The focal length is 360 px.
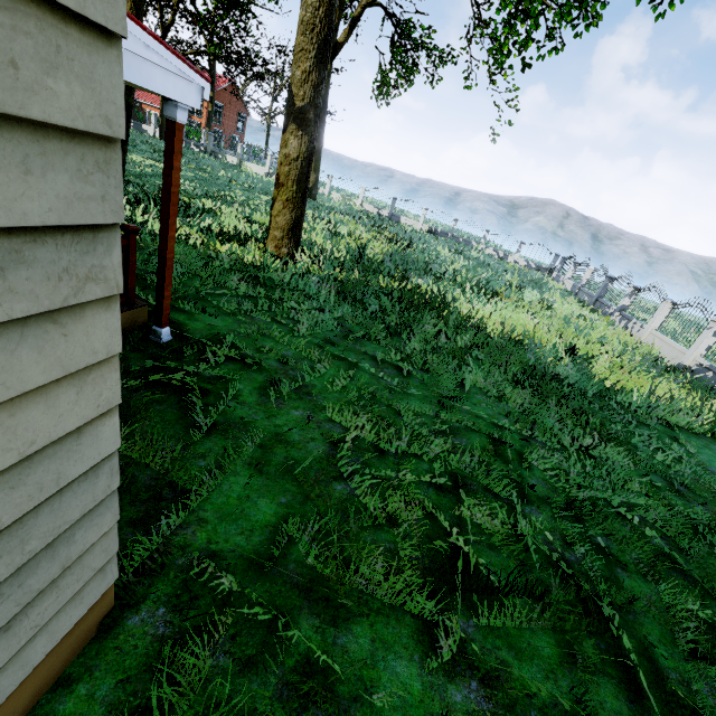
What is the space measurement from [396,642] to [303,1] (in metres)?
10.6

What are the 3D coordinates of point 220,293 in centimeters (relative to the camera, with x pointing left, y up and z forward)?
(271, 127, 709)

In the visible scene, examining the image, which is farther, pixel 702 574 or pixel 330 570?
pixel 702 574

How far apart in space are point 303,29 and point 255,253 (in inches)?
187

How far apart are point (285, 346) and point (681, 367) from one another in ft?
48.0

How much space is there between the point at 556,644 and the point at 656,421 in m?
6.97

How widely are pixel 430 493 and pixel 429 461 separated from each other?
21.4 inches

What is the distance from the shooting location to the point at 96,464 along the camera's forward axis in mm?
1545

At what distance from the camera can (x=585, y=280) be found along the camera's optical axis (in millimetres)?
24094

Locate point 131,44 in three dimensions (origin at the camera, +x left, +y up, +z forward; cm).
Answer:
(190, 264, 301)

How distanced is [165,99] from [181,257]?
472 centimetres

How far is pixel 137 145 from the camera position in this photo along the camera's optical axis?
84.4ft

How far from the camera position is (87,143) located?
1007mm

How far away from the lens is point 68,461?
138 cm

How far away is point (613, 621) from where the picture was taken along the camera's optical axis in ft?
10.7

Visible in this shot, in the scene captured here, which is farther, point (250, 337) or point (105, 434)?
point (250, 337)

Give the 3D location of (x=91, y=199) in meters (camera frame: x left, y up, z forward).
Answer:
(0.79, 0.47, 1.07)

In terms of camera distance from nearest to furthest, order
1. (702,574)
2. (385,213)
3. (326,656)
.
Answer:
1. (326,656)
2. (702,574)
3. (385,213)

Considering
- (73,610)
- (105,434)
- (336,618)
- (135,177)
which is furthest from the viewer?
(135,177)

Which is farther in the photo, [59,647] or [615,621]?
[615,621]

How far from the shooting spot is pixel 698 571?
4160mm

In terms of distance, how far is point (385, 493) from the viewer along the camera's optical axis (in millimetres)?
3768

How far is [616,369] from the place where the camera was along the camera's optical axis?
10.5 metres
